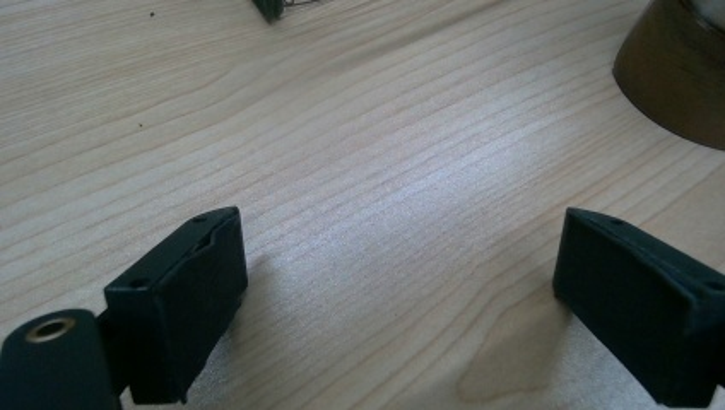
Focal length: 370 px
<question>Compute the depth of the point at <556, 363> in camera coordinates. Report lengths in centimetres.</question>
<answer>9.2 centimetres.</answer>
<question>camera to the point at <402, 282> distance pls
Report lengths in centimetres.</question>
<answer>10.2 centimetres.</answer>
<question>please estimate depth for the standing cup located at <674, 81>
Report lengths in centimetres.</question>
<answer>11.7 centimetres.</answer>
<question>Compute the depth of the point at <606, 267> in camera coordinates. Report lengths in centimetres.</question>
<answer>7.4 centimetres.</answer>
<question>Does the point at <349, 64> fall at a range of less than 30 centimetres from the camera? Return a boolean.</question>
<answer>True</answer>
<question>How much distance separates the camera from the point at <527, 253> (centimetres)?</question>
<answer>10.5 centimetres.</answer>
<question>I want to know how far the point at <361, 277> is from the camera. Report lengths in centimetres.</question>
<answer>10.2 centimetres.</answer>
